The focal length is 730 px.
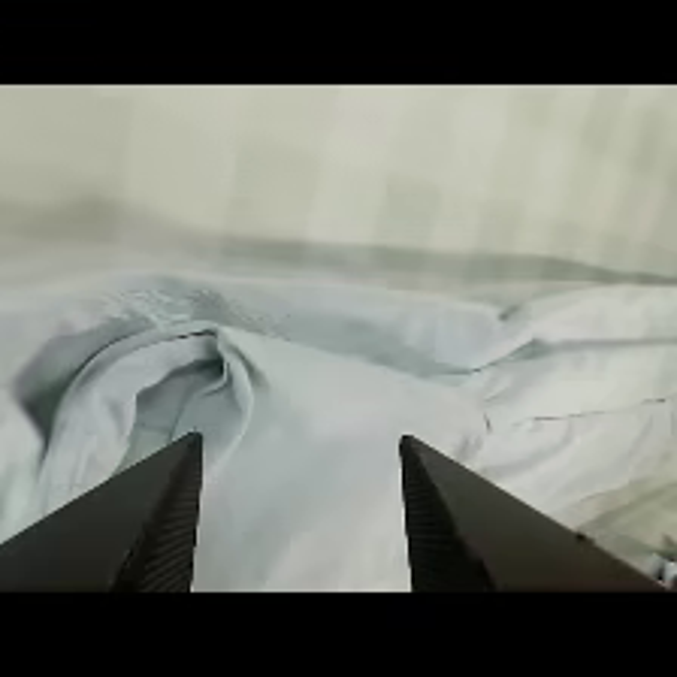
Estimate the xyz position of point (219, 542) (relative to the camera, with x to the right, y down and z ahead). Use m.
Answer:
(-0.038, 0.077, 0.289)

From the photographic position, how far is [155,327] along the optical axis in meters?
0.228

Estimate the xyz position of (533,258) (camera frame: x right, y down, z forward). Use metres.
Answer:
(0.118, -0.050, 0.394)

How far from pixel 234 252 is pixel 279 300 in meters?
0.031

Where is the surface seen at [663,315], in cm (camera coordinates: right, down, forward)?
(27.0, -2.7, 56.4)

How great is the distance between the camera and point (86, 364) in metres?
0.215

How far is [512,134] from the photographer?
0.336 m

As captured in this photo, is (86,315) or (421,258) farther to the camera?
(421,258)

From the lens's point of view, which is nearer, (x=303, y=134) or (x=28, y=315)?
(x=28, y=315)

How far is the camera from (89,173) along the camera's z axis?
0.196 metres

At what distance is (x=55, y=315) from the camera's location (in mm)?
203

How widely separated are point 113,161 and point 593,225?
0.323 m

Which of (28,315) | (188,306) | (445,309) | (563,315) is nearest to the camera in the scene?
(28,315)

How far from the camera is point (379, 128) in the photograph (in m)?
0.270

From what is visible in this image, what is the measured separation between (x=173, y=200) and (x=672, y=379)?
1.798 ft

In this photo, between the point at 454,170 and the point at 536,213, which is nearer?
the point at 454,170

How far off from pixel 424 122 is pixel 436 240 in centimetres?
5.6

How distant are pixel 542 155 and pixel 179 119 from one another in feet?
0.720

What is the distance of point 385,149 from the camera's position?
0.277 m

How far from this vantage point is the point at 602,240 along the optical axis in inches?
17.68

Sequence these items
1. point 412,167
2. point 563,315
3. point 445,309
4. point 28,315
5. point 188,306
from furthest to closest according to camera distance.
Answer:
point 563,315 > point 445,309 > point 412,167 > point 188,306 > point 28,315

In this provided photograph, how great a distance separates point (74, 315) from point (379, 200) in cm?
13.2

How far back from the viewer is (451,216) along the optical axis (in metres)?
0.325
